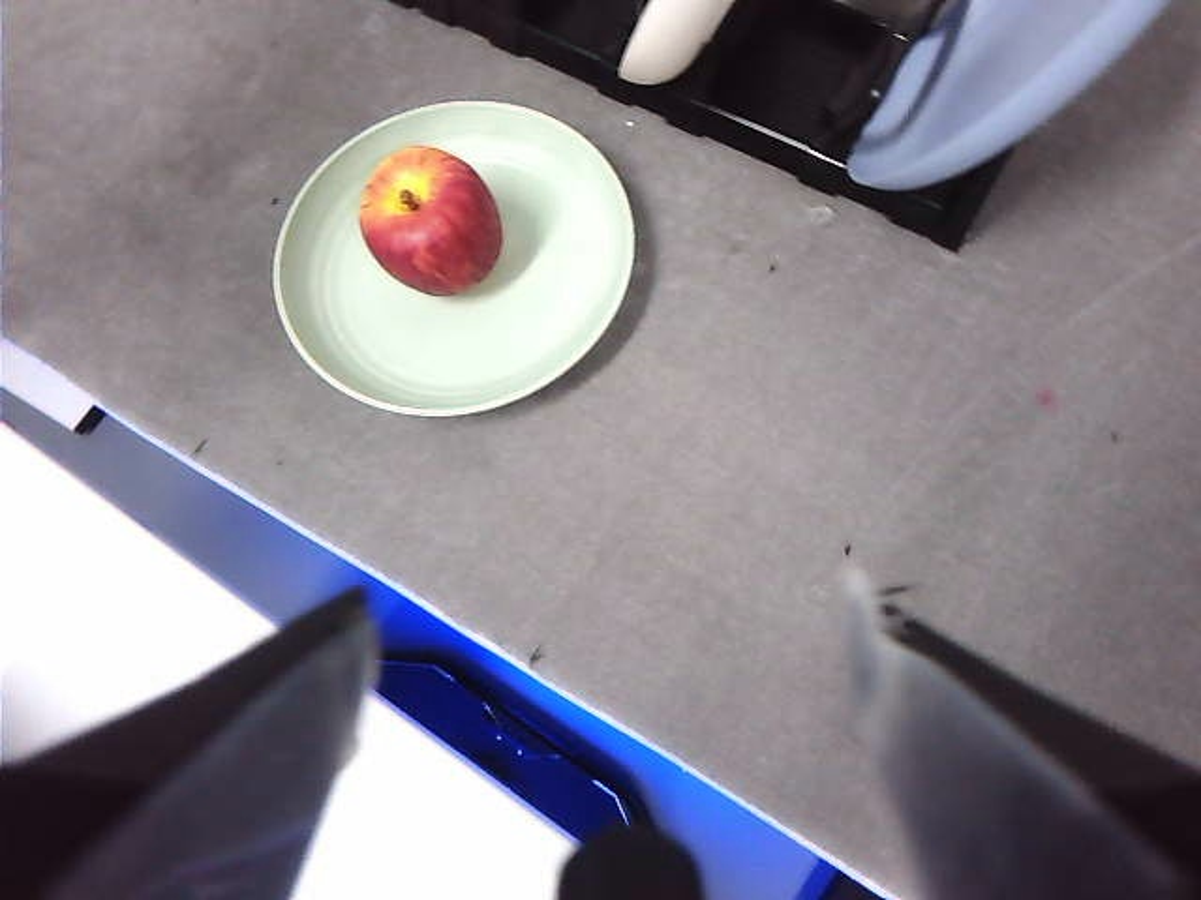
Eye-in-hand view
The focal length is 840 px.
Which would take fewer copies to span the length of a table: the pale green plate at (402, 347) or the apple?

the pale green plate

Which of the pale green plate at (402, 347) or the apple would leave less free room in a box after being packed?

the pale green plate

